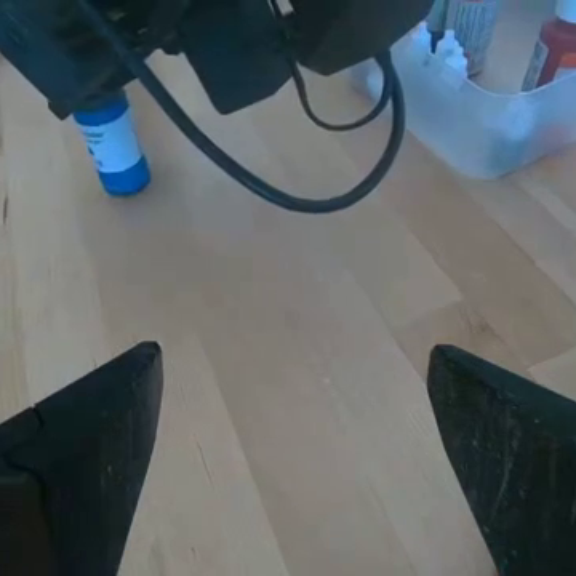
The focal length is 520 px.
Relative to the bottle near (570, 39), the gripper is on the left.
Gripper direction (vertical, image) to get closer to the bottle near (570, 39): up.
